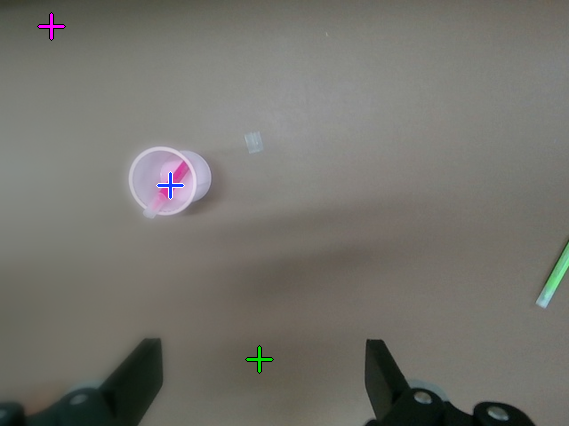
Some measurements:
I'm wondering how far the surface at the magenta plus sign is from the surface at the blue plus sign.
I'd say 30.3 centimeters.
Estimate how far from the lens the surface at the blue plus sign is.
It's about 46.2 centimeters away.
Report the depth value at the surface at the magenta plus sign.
The camera is 49.8 centimeters from the surface at the magenta plus sign.
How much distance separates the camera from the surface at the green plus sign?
It's 59.3 centimeters away.
